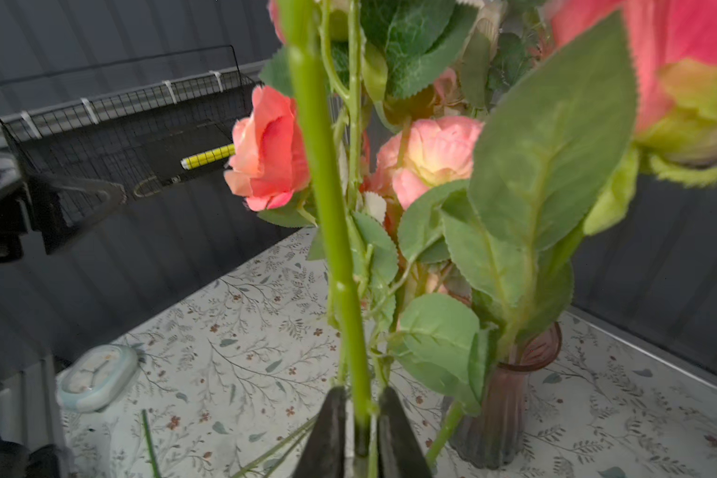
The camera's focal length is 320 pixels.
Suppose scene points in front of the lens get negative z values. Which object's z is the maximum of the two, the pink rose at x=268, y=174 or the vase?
The pink rose
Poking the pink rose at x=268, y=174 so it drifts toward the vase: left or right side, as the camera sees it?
Left
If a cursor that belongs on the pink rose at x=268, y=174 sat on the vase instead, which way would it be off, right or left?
Right
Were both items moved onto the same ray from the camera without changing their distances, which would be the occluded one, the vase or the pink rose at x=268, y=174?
The vase
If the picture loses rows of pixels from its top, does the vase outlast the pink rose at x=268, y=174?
Yes
